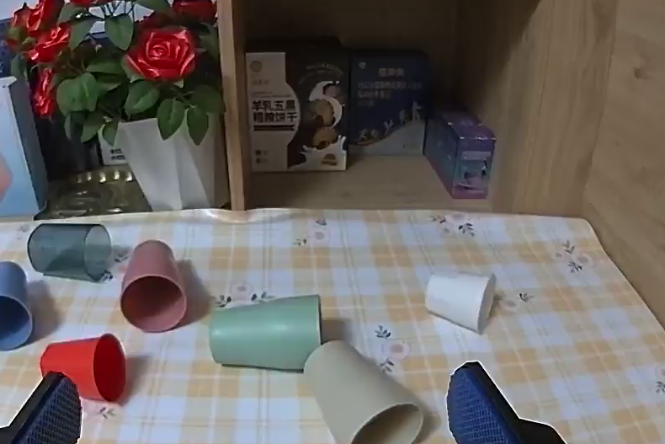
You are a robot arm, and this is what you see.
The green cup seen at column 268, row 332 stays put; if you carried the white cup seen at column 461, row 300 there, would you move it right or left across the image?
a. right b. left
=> b.
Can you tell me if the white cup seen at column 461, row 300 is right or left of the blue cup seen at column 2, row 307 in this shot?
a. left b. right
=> b.
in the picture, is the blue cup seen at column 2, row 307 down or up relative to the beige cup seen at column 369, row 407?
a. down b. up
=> b.
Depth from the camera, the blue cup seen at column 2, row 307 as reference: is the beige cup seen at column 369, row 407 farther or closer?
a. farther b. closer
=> b.
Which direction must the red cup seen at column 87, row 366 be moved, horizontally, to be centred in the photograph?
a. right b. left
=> a.
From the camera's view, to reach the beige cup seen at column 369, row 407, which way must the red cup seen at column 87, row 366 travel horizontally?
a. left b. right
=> b.
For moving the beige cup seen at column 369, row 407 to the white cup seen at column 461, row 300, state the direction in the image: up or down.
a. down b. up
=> b.
